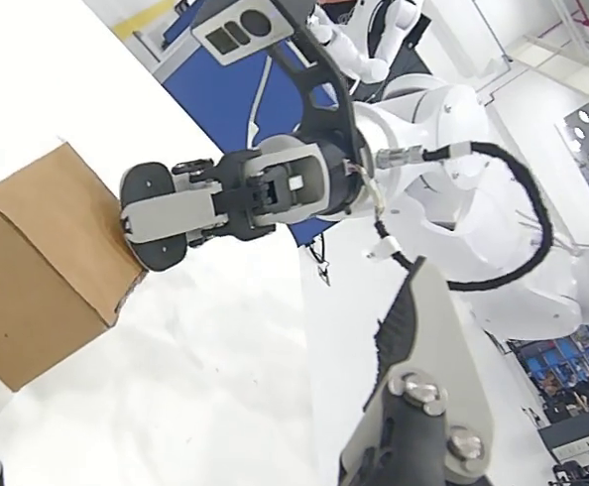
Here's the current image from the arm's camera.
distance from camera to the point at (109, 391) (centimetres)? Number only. 28
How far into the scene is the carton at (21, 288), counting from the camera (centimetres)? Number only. 18
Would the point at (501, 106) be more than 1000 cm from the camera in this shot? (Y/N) N
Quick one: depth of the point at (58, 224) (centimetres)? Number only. 20
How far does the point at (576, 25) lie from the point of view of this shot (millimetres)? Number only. 7450
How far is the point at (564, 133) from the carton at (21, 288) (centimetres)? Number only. 788
